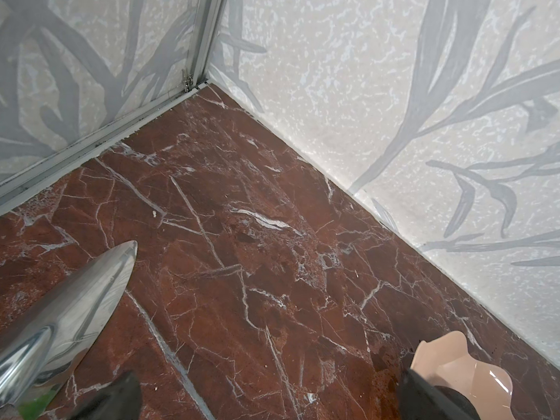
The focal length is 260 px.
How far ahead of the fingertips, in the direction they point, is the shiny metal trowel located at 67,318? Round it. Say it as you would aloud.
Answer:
Eleven centimetres
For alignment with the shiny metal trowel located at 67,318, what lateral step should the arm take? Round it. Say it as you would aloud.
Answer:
Seventeen centimetres to the left
